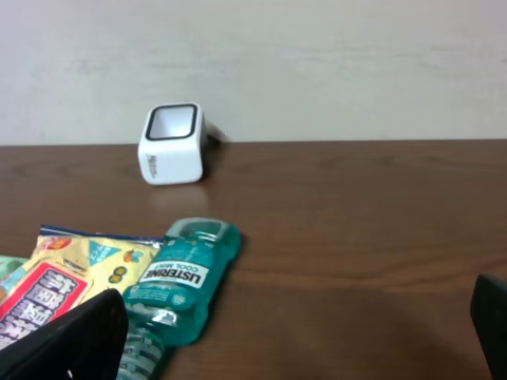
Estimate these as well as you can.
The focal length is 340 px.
(1) Does the end effector need a leftward or rightward shift to align with the snack bag near <77, 267>? Reply in plain English.
Solution: Left for the snack bag near <77, 267>.
(2) Would moving the gripper 0.41m in its pointing direction leave it still before the snack bag near <77, 267>? Yes or no?
Solution: no
